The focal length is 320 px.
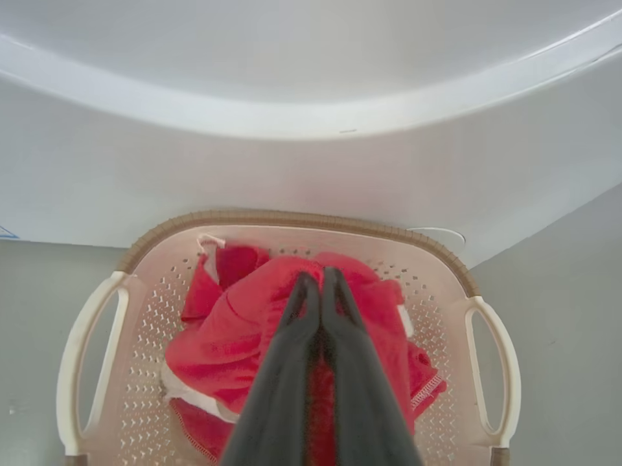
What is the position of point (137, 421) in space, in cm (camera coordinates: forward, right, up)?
(23.9, -13.6, -14.8)

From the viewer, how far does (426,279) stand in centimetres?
30.8

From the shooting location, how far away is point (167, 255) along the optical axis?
11.10 inches

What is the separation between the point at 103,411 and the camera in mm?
218

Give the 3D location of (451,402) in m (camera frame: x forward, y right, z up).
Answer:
(0.253, 0.119, -0.144)

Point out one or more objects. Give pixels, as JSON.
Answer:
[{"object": "clothes", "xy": [230, 330]}]

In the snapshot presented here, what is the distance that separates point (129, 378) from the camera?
25.3 cm

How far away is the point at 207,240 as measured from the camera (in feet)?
0.947

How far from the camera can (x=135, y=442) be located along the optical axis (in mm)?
222

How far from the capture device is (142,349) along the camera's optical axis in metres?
0.273

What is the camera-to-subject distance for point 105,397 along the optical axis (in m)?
0.225
